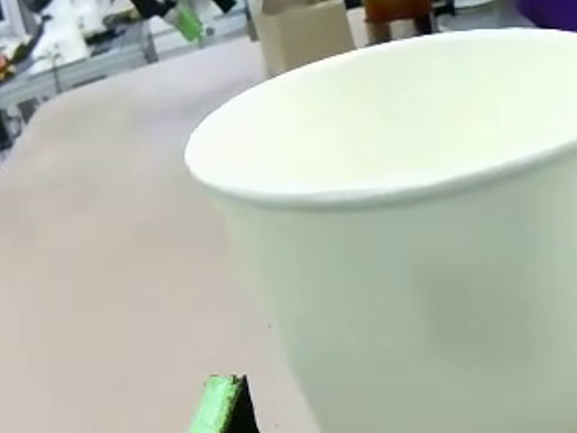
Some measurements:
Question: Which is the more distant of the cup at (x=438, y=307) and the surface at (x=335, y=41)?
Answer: the surface at (x=335, y=41)

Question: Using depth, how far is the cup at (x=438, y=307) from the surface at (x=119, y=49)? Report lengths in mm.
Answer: 2575 mm

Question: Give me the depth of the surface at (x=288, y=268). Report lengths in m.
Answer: 0.113 m

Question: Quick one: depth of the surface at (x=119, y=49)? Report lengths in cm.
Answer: 251.7 cm

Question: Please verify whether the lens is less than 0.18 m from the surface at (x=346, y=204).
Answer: yes

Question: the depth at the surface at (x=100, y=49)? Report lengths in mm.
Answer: 2504 mm

